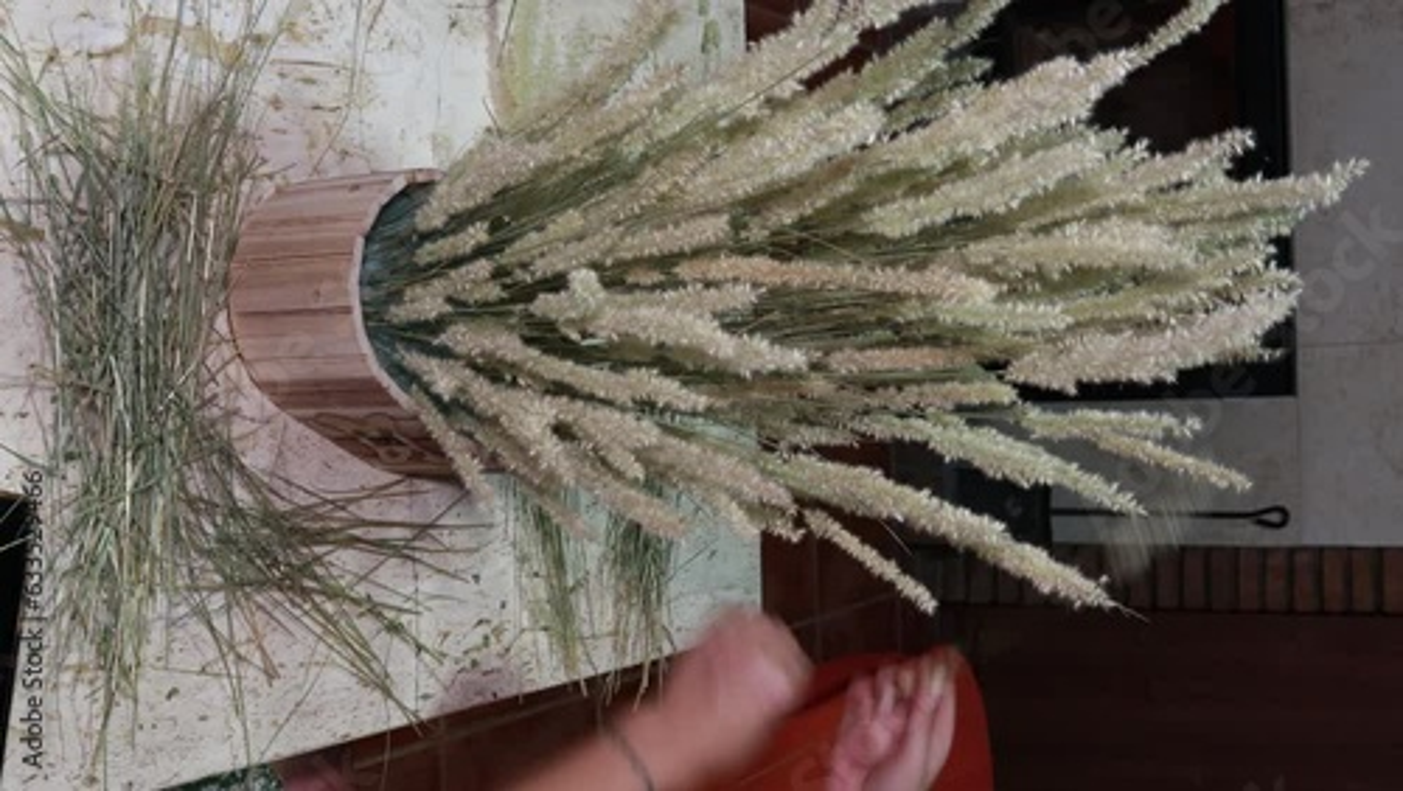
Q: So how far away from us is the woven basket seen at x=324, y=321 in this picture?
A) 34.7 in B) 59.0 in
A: B
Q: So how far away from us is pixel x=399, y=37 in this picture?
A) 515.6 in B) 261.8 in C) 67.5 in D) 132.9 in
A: C
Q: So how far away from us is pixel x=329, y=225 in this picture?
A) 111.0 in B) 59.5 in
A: B
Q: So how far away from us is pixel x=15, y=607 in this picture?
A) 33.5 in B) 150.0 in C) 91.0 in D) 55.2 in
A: D
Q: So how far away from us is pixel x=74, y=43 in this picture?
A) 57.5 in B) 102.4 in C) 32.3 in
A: A
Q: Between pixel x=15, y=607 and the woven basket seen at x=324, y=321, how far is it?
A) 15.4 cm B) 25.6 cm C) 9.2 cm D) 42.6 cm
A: B
